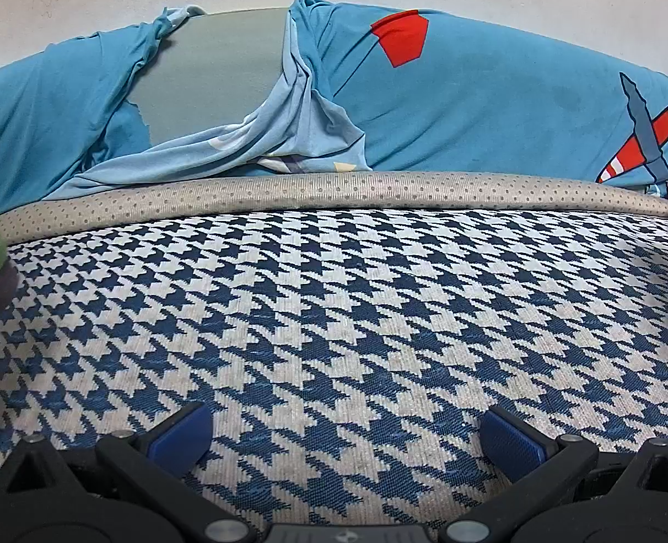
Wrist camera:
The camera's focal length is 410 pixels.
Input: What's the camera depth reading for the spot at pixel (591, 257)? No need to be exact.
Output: 251mm
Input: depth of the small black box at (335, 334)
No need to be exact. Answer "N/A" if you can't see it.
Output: N/A
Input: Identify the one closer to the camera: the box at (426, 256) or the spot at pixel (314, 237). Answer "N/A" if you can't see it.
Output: N/A
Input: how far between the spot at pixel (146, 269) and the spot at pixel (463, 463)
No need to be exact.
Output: 205mm
